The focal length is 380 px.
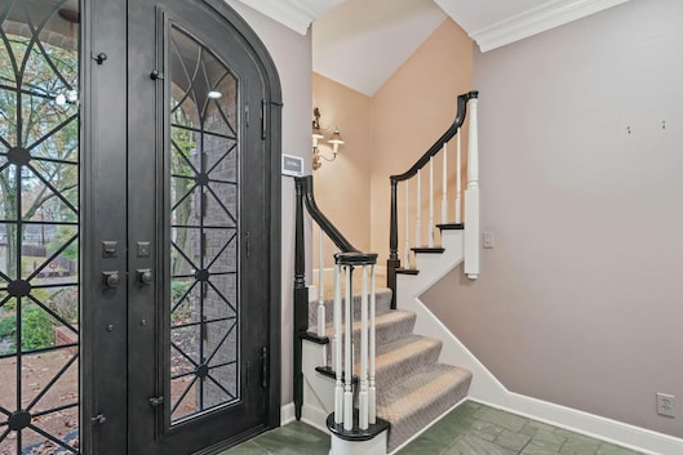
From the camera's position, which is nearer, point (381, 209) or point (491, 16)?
point (491, 16)

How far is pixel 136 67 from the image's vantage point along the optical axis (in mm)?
1781

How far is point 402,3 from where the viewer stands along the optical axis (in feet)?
11.8

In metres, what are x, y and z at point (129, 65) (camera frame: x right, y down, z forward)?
(-1.01, -0.77, 1.76)

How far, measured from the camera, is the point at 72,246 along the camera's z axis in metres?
1.59

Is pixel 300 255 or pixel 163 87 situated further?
pixel 300 255

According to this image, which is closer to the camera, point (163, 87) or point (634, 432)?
point (163, 87)

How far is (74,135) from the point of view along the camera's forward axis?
63.2 inches

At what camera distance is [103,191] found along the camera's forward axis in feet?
5.49

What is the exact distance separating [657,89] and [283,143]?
2242 millimetres

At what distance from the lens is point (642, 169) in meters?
2.31

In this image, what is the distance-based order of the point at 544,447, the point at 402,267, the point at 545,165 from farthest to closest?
the point at 402,267
the point at 545,165
the point at 544,447

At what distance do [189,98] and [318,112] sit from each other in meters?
2.12

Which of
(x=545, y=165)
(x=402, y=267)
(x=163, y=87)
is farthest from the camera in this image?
(x=402, y=267)

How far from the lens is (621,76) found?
94.0 inches

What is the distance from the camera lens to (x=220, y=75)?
2137 mm

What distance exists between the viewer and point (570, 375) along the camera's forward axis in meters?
2.51

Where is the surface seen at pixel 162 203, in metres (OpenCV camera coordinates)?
(-0.91, -0.12, 1.86)

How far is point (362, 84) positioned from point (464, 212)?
6.96 ft

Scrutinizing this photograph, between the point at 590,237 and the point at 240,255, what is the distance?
221 centimetres

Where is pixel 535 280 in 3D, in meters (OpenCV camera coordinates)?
(1.34, 0.37, 2.67)

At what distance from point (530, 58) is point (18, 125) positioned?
302 centimetres

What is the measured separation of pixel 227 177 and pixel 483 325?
2.15 meters
